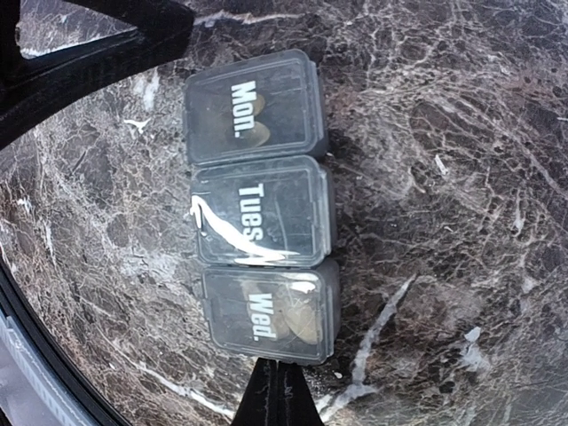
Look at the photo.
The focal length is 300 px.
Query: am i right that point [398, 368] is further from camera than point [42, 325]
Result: No.
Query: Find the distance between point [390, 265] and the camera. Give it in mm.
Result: 89 millimeters.
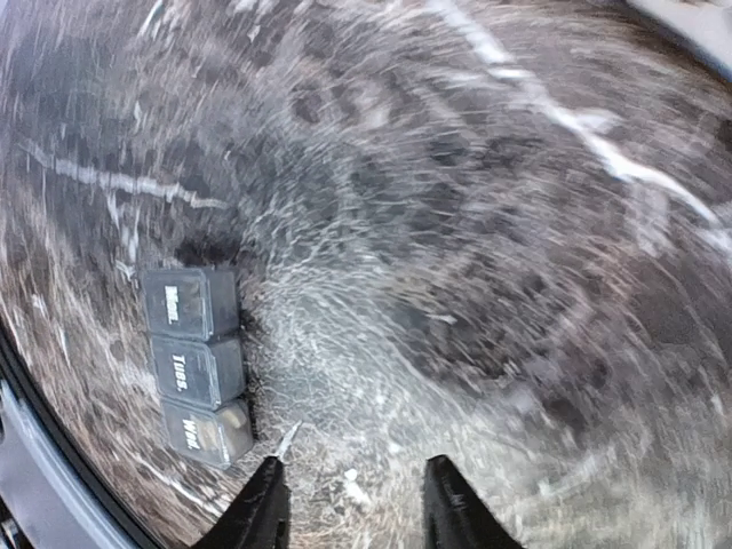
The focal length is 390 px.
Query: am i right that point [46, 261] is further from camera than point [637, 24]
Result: Yes.
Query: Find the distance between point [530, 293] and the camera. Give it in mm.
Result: 117 millimeters.
